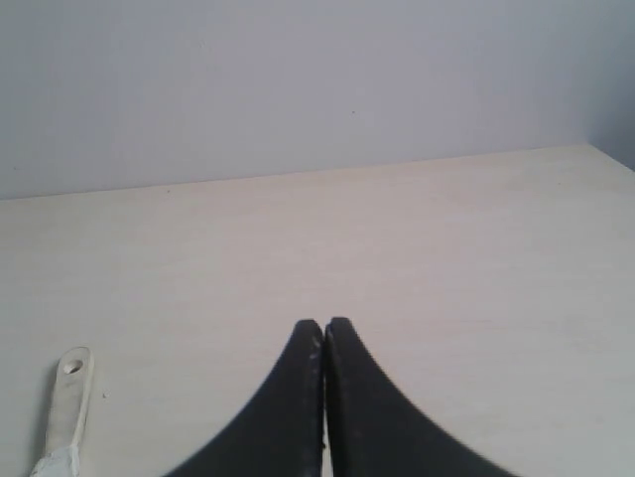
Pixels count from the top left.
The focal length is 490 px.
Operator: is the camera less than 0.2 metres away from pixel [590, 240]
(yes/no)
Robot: No.
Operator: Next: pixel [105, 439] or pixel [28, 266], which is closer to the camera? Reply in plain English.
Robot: It looks like pixel [105, 439] is nearer.
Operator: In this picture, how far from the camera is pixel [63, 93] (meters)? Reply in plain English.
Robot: Maybe 0.602 metres.
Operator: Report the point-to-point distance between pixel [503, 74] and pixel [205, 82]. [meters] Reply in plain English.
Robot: roughly 0.376 metres
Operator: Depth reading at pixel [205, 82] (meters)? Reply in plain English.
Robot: Looks like 0.608 metres.
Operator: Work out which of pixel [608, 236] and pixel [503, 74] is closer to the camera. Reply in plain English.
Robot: Pixel [608, 236], by the look of it.
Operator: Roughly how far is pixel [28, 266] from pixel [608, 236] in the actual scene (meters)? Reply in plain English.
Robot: approx 0.599 metres
